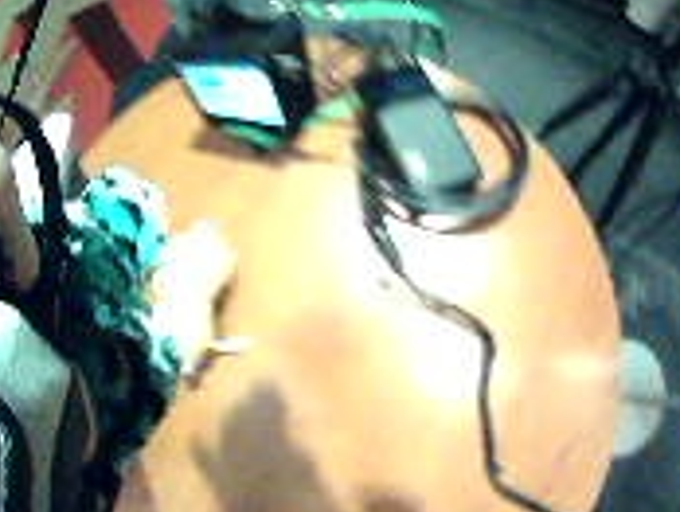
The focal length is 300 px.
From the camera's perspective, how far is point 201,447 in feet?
0.706

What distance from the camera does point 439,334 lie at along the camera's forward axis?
0.220 m

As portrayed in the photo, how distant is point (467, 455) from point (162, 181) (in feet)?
1.319

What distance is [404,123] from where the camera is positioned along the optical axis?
24.0 centimetres

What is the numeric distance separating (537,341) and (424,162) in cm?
17.8

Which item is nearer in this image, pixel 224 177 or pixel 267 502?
pixel 267 502

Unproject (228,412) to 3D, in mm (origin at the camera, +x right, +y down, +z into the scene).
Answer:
(-95, 129, 223)

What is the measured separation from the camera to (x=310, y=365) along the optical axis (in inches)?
8.97

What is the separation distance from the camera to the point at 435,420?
201 mm

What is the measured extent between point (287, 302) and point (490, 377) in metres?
0.175

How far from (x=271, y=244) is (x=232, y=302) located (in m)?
0.062

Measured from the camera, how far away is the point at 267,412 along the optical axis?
8.68 inches

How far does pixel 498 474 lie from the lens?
0.575 ft

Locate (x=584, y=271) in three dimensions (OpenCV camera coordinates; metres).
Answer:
(0.220, 0.015, 0.213)

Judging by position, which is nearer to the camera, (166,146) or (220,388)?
(220,388)

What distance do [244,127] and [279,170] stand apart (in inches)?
2.74

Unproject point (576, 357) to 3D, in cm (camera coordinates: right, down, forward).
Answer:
(19.7, 8.8, 19.3)

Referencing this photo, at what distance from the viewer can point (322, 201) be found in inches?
10.66

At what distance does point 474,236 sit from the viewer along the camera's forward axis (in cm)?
24.0

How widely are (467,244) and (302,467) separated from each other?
22.9 cm

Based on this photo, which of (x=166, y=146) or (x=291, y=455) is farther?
(x=166, y=146)
